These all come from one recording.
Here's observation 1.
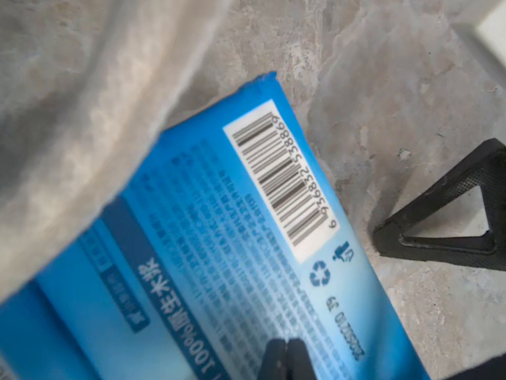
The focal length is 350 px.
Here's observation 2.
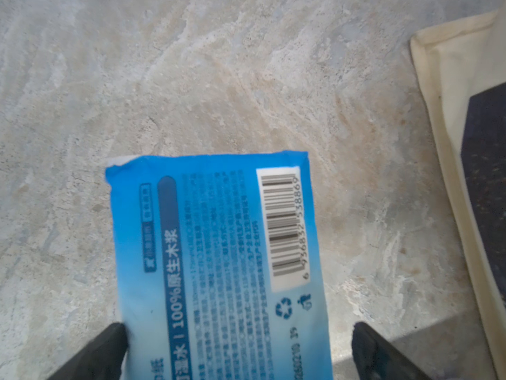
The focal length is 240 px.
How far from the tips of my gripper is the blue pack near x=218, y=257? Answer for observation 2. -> I'd put it at 31 millimeters.
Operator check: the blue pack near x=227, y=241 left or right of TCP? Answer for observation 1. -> Confirmed: left.
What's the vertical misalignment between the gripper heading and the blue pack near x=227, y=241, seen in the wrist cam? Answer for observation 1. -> Should be 20 millimeters up.
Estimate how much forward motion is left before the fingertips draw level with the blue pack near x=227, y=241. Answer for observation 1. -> Around 19 millimeters forward.
